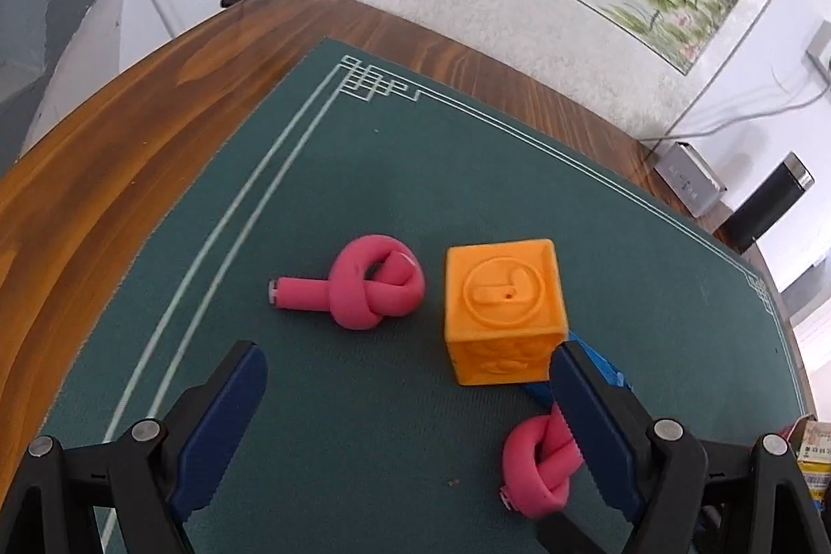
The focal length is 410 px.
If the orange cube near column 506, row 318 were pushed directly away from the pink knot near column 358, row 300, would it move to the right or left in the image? right
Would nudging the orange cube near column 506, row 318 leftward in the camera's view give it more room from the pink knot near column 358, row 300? no
